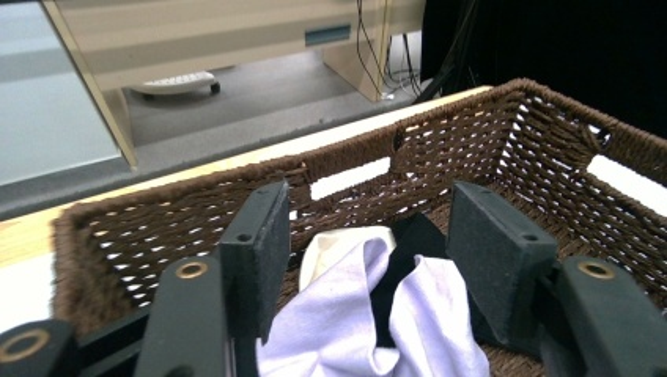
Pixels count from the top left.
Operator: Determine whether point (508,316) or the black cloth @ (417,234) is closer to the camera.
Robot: point (508,316)
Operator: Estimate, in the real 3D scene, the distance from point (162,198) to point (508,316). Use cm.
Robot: 20.1
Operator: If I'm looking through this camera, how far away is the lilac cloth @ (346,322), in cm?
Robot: 22.3
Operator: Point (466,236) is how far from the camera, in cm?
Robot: 9.2
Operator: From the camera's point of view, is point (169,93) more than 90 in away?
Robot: No
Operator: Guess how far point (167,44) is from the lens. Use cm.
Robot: 122.3
